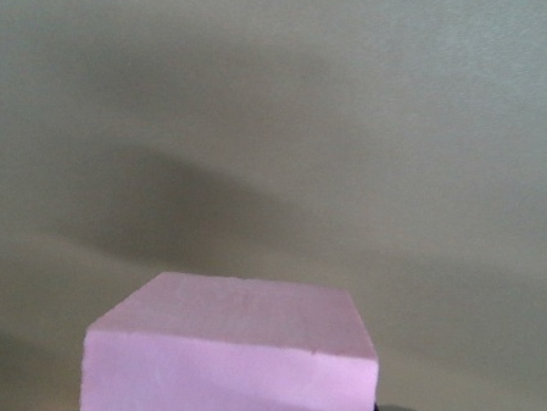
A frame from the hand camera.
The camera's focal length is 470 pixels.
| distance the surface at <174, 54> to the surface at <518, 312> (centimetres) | 25.5 |
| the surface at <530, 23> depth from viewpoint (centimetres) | 23.7 |
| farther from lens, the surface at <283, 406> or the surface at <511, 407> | surface at <511, 407> |
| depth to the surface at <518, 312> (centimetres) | 28.9 |
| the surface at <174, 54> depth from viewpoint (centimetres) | 25.9 |
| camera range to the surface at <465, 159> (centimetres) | 26.2 |
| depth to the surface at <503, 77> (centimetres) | 24.6 |
